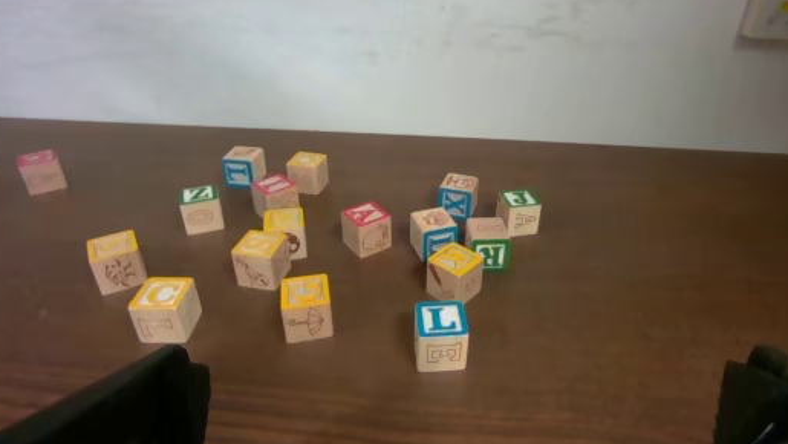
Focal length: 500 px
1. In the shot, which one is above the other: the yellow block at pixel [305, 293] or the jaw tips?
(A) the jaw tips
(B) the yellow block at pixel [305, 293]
(B) the yellow block at pixel [305, 293]
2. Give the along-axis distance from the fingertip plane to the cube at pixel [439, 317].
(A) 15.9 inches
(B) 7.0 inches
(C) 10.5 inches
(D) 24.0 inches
(B) 7.0 inches
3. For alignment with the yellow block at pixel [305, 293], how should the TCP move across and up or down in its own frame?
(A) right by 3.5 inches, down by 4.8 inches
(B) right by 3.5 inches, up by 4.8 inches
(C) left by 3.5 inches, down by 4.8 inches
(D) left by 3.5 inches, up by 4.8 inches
(C) left by 3.5 inches, down by 4.8 inches
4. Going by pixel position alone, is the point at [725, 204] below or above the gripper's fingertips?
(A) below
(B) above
(B) above
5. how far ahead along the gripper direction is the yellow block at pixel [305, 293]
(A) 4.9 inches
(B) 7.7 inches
(B) 7.7 inches
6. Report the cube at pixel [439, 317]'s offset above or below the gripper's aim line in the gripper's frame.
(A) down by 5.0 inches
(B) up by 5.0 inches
(A) down by 5.0 inches
